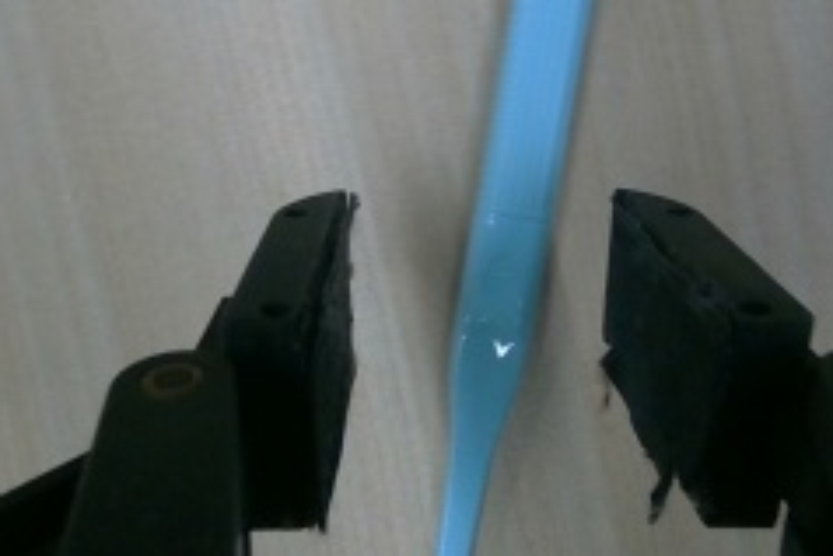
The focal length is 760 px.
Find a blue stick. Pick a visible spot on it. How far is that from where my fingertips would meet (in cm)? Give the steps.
Where the fingertips would meet: at (484, 246), depth ≈ 11.4 cm
Blue stick: at (533, 127), depth ≈ 12.4 cm
Ahead = object depth - fingertip depth = 12.4 - 11.4 = 1.0 cm
Right of the fingertips ≈ 0.9 cm
Down from the fingertips ≈ -1.9 cm
Straight-line distance = sqrt(ahead^2 + right^2 + down^2) = sqrt(1.0^2 + 0.9^2 + (-1.9)^2) = 2.3 cm
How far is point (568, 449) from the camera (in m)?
0.131
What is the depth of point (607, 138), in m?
0.127
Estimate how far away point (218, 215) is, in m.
0.136
